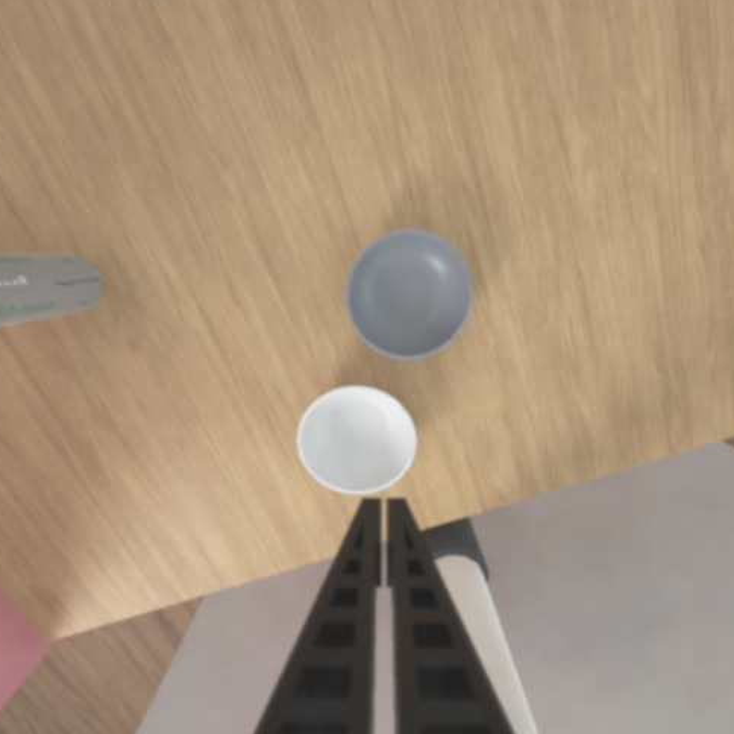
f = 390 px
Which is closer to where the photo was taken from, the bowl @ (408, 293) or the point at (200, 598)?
The bowl @ (408, 293).
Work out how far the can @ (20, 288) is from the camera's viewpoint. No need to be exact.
30 cm.
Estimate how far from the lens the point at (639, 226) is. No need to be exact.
37 cm.
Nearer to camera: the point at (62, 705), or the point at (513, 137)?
The point at (513, 137).
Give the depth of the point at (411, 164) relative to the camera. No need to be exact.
36 cm.
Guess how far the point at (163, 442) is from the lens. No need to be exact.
44 cm.
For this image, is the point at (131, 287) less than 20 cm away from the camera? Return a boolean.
False
